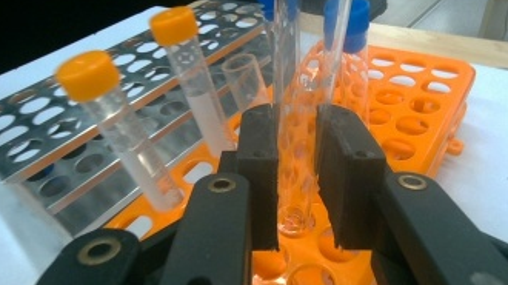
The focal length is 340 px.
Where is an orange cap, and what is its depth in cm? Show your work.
Pixel: (88, 76)
Edge pixels: (63, 88), (112, 63)
Span in pixels = sqrt((112 - 63)^2 + (88 - 63)^2) = 55 px
Real span: about 2.0 cm
Depth = focal length * real span / span in pixels = 340 * 2.0 / 55 = 12.4 cm
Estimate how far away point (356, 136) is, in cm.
8.5
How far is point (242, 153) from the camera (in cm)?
8.0
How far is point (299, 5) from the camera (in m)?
0.064
